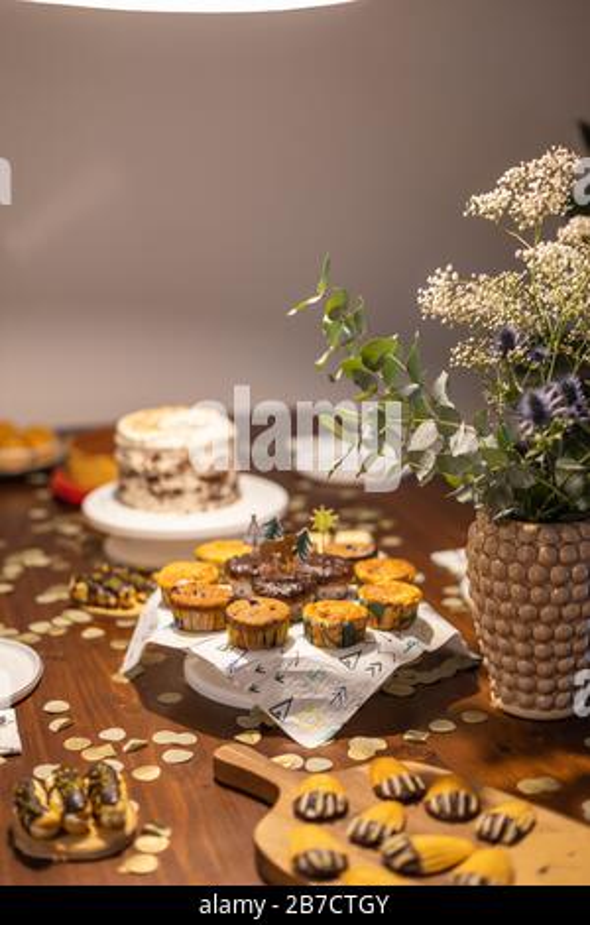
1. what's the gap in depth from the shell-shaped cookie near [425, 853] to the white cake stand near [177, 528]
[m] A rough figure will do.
Roughly 0.8 m.
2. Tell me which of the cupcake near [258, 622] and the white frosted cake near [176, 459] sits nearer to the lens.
The cupcake.
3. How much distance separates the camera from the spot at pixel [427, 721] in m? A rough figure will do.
Roughly 2.2 m.
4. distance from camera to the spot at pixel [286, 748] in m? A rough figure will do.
Roughly 2.1 m.
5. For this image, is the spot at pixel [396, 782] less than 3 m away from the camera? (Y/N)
Y.
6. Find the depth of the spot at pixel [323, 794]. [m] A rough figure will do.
Roughly 2.0 m.
